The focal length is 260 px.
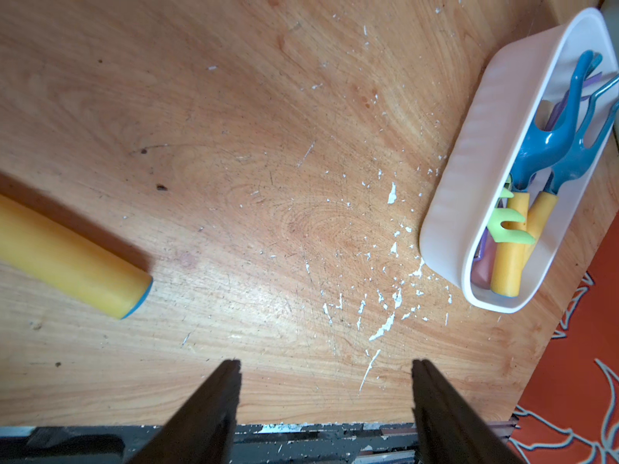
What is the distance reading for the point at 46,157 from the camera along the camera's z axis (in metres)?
0.13

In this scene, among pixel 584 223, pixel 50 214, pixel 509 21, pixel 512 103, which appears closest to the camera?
pixel 50 214

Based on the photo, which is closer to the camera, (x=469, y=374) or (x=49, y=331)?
(x=49, y=331)

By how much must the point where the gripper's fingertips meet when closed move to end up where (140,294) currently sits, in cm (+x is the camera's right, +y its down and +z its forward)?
(-9.5, -1.7, 4.9)

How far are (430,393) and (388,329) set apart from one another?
0.22 meters

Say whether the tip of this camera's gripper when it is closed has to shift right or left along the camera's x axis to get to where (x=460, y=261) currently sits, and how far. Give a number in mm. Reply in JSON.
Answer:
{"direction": "right", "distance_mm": 120}

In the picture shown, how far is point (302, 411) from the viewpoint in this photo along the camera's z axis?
0.26m

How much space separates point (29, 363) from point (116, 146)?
12.1 centimetres

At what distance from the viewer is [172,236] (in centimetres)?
16.4

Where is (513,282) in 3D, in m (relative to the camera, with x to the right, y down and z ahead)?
(0.210, 0.048, 0.257)

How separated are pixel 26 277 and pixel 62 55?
103 mm

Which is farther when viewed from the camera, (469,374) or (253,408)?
(469,374)

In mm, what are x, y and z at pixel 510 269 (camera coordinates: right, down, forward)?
(205, 35, 255)

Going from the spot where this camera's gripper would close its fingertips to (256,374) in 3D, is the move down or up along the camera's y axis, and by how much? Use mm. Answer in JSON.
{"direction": "down", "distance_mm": 63}

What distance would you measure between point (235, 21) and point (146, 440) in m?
0.27

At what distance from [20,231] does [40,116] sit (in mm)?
49

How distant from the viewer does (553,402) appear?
1.881 feet

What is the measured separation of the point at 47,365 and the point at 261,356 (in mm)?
127

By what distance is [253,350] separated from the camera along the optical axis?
214 mm

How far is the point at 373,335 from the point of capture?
0.909 feet

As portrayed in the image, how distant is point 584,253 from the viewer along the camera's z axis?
0.51m

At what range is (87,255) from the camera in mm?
134

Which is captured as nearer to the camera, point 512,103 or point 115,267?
point 115,267

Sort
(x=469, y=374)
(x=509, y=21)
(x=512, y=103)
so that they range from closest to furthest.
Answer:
(x=512, y=103) < (x=509, y=21) < (x=469, y=374)

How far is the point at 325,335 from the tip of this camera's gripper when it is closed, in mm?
155

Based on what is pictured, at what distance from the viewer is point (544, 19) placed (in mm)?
258

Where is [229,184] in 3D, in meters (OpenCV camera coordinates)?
(-0.051, -0.029, 0.169)
